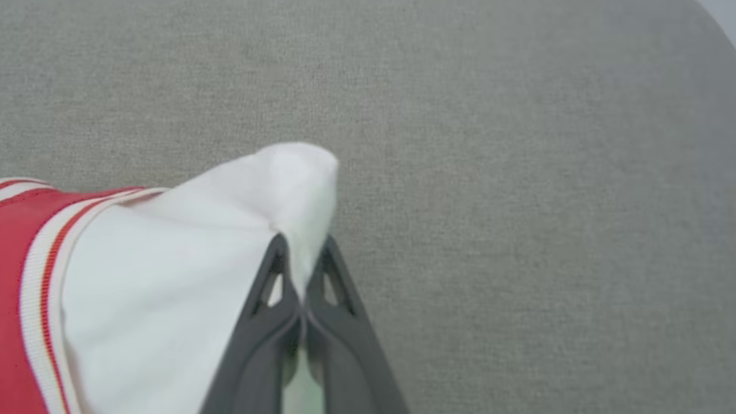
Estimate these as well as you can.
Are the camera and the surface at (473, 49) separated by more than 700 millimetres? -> No
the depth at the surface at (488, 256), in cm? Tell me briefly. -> From the lens, the surface at (488, 256) is about 24.8 centimetres away.
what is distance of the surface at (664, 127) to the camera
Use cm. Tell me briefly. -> Looking through the camera, the surface at (664, 127) is about 30.6 centimetres away.
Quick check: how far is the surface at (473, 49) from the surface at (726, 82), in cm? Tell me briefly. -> distance from the surface at (473, 49) to the surface at (726, 82) is roughly 17.0 centimetres
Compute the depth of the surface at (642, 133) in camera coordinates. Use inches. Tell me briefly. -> The distance from the camera to the surface at (642, 133) is 11.8 inches.
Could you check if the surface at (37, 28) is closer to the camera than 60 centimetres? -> Yes
